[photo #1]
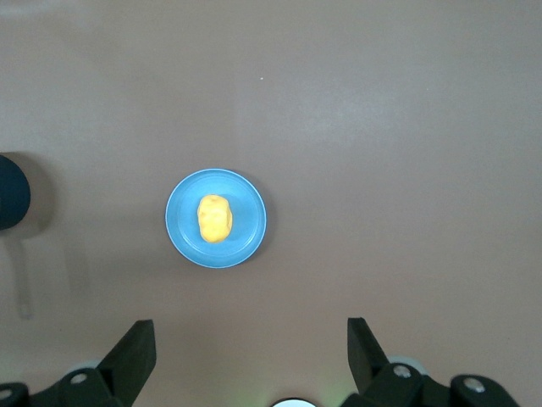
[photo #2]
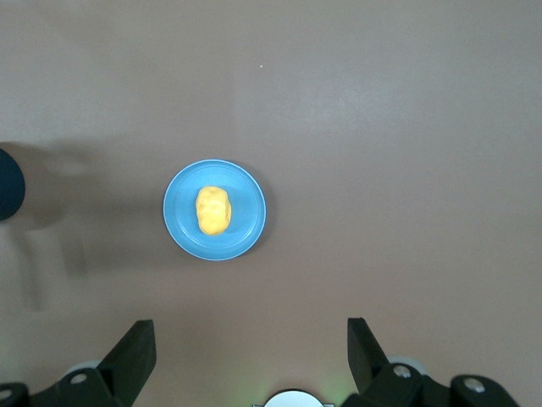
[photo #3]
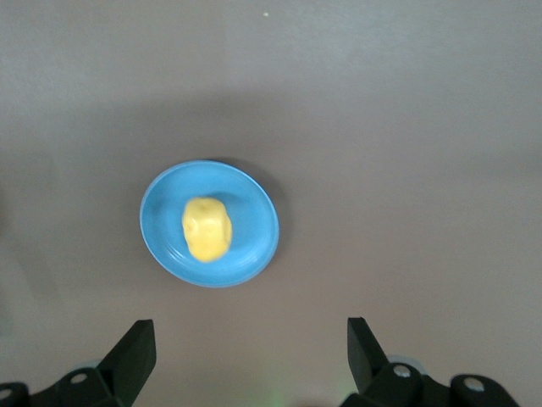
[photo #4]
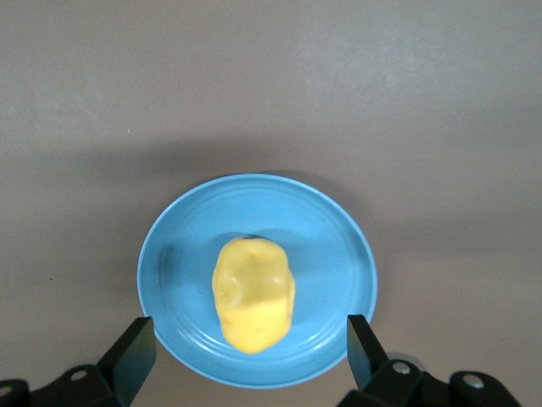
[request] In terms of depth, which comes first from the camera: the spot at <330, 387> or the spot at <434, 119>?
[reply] the spot at <434, 119>
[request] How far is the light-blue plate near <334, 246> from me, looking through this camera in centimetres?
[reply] approx. 26.8 cm
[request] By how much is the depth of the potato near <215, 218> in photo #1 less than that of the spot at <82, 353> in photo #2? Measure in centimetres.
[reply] 11.0 cm
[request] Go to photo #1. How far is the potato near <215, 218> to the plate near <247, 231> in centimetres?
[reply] approx. 8.0 cm
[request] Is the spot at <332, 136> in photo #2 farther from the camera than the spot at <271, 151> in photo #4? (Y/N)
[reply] Y
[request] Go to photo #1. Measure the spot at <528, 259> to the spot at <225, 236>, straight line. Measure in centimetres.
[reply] approx. 61.0 cm
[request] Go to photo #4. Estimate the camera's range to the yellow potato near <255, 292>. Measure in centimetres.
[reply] approx. 23.5 cm
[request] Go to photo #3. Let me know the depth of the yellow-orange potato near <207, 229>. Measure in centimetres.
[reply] approx. 43.1 cm
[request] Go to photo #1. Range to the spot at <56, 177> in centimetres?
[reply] approx. 65.8 cm
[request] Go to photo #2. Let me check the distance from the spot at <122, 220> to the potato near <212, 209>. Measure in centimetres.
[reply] approx. 20.7 cm
